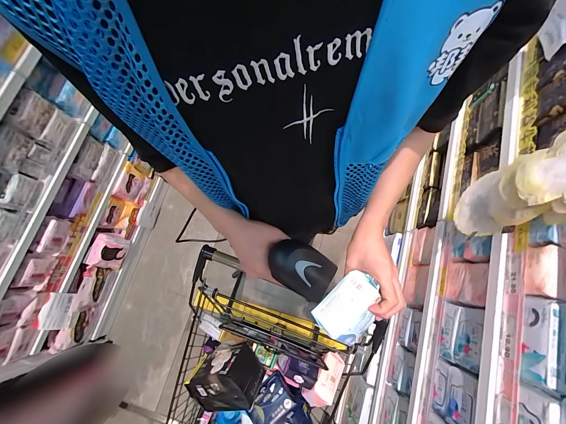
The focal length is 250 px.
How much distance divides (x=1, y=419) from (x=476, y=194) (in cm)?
178.7

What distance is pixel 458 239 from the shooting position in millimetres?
788

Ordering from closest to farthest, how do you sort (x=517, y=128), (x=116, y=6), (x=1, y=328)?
(x=116, y=6)
(x=517, y=128)
(x=1, y=328)

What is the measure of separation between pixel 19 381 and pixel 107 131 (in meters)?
1.11

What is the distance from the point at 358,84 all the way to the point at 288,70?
0.06m

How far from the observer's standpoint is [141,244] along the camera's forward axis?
1.58 meters

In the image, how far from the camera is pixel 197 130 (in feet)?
0.72

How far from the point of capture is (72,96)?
965 mm

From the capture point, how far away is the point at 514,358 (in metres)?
0.50

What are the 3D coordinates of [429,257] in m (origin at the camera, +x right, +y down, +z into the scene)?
(0.563, 0.177, 0.960)

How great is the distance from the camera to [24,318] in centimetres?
103.3

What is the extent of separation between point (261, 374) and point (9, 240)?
39.47 inches

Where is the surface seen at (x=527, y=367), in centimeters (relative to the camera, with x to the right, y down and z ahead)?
(46.5, 29.7, 47.5)

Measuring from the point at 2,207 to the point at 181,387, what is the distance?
0.84 m

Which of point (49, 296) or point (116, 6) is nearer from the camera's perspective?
point (116, 6)

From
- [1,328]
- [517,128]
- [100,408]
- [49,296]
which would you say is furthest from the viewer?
[100,408]

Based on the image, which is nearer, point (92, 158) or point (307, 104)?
point (307, 104)

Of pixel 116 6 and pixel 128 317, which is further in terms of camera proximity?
pixel 128 317

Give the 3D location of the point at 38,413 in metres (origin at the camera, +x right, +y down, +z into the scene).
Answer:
(-1.033, 0.853, 1.052)

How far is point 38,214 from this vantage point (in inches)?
37.28

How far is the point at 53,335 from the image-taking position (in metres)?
1.17

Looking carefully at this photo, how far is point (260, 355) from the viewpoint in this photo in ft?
2.15

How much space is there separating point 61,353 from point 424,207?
1.87 meters
